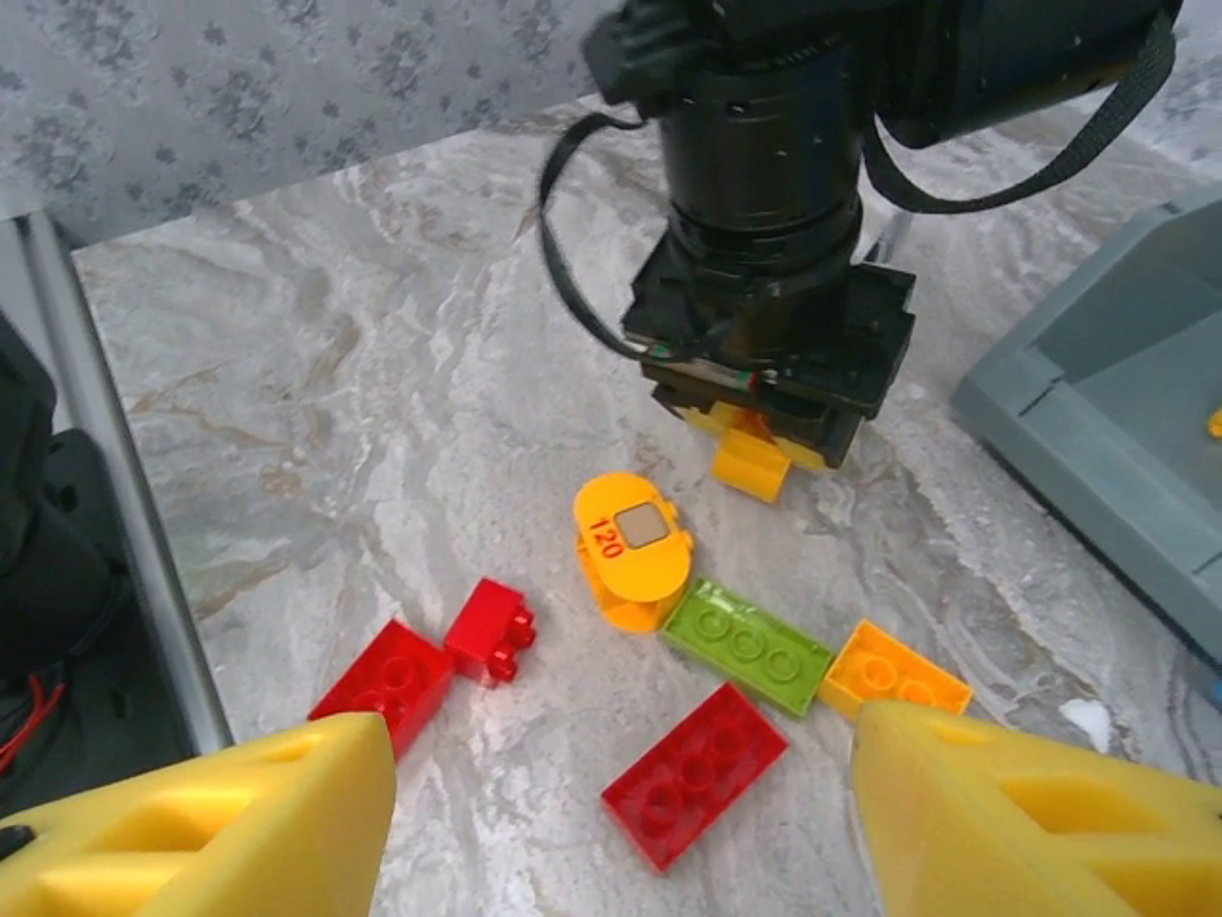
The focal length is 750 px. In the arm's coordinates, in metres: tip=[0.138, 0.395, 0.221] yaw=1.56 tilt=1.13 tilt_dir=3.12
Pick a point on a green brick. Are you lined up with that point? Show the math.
Green brick: at (747, 644)
Spot straight below the gripper: below the picture
Error right in the picture ≈ 0.057 m
Error up in the picture ≈ 0.102 m
Picture right, in the arm's axes = (cos(yaw), sin(yaw)) = (cos(1.56), sin(1.56)) = (0.011, 1.000)
Picture up, in the arm's axes = (-sin(yaw), cos(yaw)) = (-1.000, 0.011)
Move = error right · picture right + error up · picture up = 0.057 · (0.011, 1.000) + 0.102 · (-1.000, 0.011) = (-0.101, 0.058) m
New position = tip + move = (0.138, 0.395) + (-0.101, 0.058) = (0.037, 0.453) m
Length of the move = √((-0.101)² + 0.058²) = 0.116 m
Lined up (within 0.02 m)? 0.116 ≥ 0.02, so no
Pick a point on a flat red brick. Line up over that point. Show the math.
Flat red brick: at (694, 774)
Spot straight below the gripper: below the picture
Error right in the picture ≈ 0.029 m
Error up in the picture ≈ 0.048 m
Picture right, in the arm's axes = (cos(yaw), sin(yaw)) = (cos(1.56), sin(1.56)) = (0.011, 1.000)
Picture up, in the arm's axes = (-sin(yaw), cos(yaw)) = (-1.000, 0.011)
Move = error right · picture right + error up · picture up = 0.029 · (0.011, 1.000) + 0.048 · (-1.000, 0.011) = (-0.048, 0.030) m
New position = tip + move = (0.138, 0.395) + (-0.048, 0.030) = (0.090, 0.425) m
Length of the move = √((-0.048)² + 0.030²) = 0.057 m
Already lined up (within 0.02 m)? 0.057 ≥ 0.02, so no
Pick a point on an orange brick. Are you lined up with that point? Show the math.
Orange brick: at (894, 673)
Spot straight below the gripper: below the picture
Error right in the picture ≈ 0.110 m
Error up in the picture ≈ 0.083 m
Picture right, in the arm's axes = (cos(yaw), sin(yaw)) = (cos(1.56), sin(1.56)) = (0.011, 1.000)
Picture up, in the arm's axes = (-sin(yaw), cos(yaw)) = (-1.000, 0.011)
Move = error right · picture right + error up · picture up = 0.110 · (0.011, 1.000) + 0.083 · (-1.000, 0.011) = (-0.082, 0.111) m
New position = tip + move = (0.138, 0.395) + (-0.082, 0.111) = (0.056, 0.506) m
Length of the move = √((-0.082)² + 0.111²) = 0.138 m
Lined up (within 0.02 m)? 0.138 ≥ 0.02, so no
